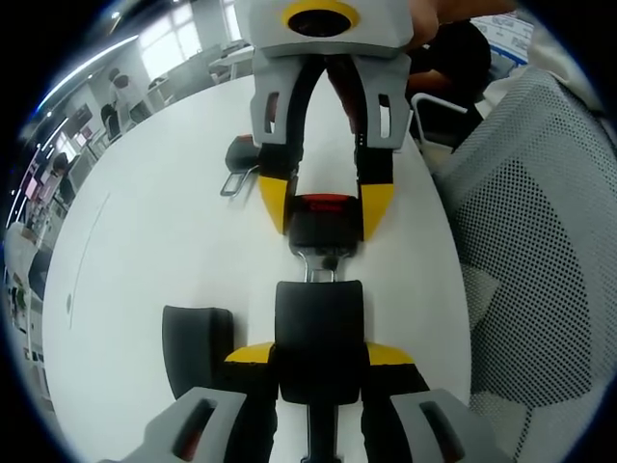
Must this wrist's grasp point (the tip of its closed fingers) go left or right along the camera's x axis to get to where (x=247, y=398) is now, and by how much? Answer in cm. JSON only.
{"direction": "left", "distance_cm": 2.8}

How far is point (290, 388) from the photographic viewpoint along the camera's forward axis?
0.089m

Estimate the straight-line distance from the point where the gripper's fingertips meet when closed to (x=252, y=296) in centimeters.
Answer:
6.1

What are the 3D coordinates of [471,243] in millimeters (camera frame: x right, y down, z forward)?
(150, -3, 159)

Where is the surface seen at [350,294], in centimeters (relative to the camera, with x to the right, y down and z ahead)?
(1.8, 2.6, 10.7)

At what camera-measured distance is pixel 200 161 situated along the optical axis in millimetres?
220

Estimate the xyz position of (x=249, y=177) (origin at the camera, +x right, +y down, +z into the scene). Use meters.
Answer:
(-0.070, -0.071, 0.195)

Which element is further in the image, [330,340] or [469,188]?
[469,188]

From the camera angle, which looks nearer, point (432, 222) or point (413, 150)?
point (432, 222)

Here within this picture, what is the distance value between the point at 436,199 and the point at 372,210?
3.53 inches

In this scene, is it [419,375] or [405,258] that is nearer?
[419,375]

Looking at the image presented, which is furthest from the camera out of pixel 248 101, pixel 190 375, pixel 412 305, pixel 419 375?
pixel 248 101

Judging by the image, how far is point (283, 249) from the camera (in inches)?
6.14

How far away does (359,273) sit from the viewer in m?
0.144

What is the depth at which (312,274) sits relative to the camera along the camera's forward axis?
144mm

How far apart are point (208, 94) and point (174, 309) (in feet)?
1.830

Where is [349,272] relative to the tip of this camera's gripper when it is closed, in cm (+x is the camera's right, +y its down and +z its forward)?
(1.9, -4.0, 2.9)

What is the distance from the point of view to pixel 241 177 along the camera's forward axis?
0.196m

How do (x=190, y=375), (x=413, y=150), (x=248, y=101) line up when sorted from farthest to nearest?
(x=248, y=101), (x=413, y=150), (x=190, y=375)

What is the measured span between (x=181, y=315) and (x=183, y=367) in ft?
0.114

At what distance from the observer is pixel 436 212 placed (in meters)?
0.165

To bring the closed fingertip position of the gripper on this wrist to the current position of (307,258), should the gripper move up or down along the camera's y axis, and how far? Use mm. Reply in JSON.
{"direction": "up", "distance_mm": 50}

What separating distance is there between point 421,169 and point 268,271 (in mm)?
186

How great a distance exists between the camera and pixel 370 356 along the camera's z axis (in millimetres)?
85

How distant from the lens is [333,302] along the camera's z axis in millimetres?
106

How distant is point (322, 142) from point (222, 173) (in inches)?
4.71

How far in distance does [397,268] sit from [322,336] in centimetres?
7.9
